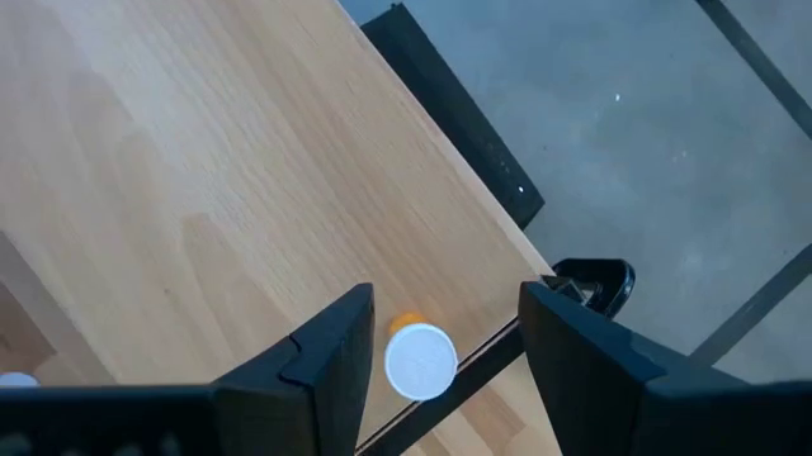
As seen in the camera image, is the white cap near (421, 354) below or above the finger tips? Below.
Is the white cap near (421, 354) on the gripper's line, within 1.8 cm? No.
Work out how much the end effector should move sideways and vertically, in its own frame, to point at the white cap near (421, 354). Left by 0.3 in and down by 1.5 in.
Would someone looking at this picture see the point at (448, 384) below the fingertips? Yes.
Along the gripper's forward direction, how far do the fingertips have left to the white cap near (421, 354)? 1.0 in.
